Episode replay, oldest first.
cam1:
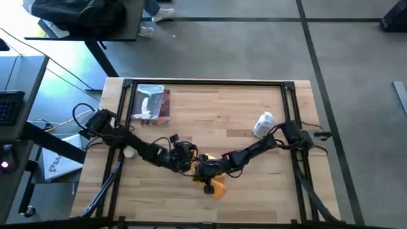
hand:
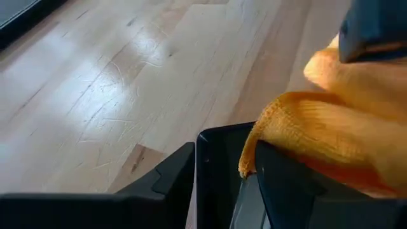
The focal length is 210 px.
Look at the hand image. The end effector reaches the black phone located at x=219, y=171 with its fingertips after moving 0 cm left, 1 cm down and 0 cm back.
